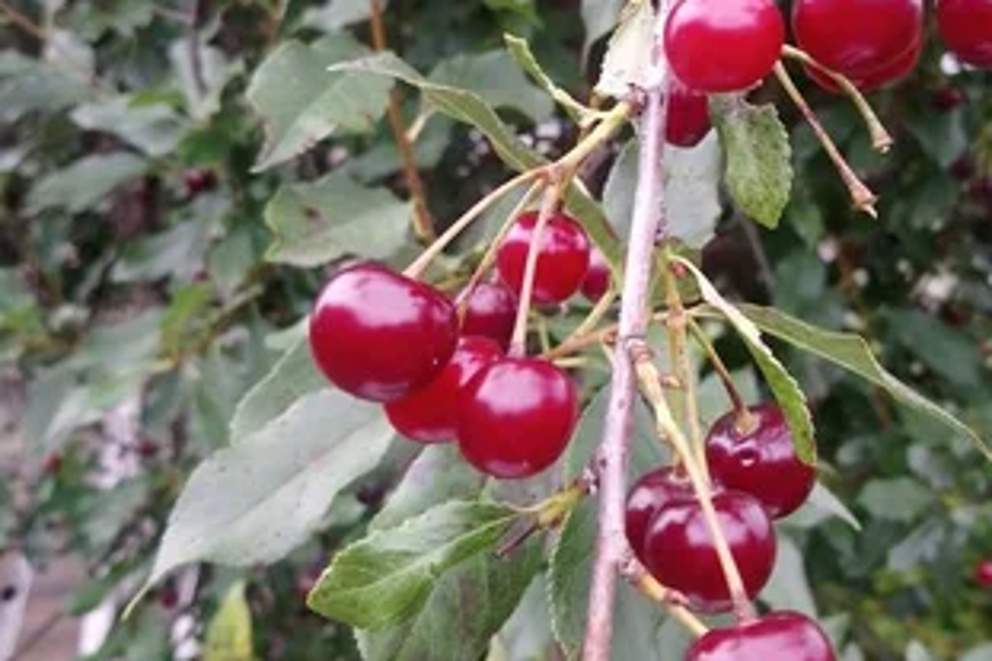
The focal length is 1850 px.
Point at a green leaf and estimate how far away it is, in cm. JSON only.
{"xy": [275, 483], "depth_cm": 30.3}
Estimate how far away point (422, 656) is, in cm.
23.9
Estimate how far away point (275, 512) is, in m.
0.30
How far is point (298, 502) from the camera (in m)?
0.30
